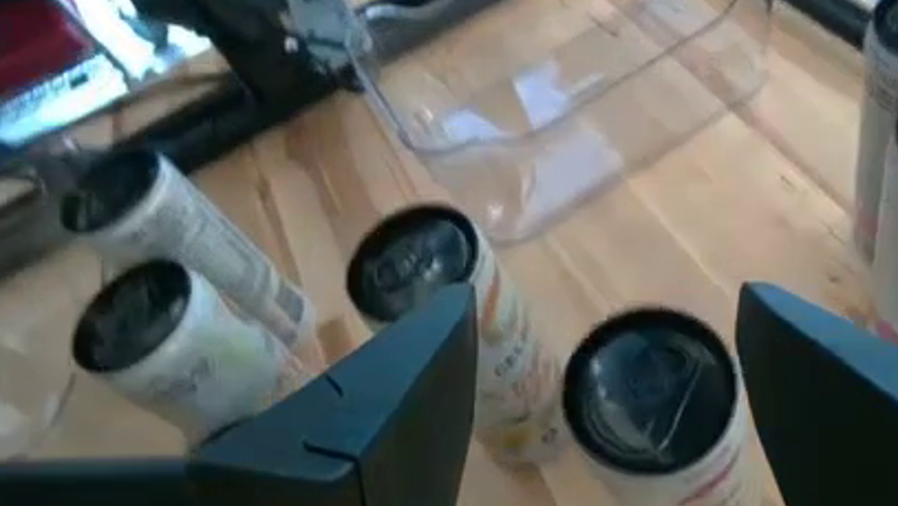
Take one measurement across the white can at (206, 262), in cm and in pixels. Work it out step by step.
Actual size ≈ 16.3 cm
Opposite edges: (88, 172), (308, 340)
Size in the image = sqrt((308 - 88)^2 + (340 - 172)^2) = 277 px
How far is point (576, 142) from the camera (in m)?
0.506
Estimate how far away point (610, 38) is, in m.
0.568
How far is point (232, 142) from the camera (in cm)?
61.1
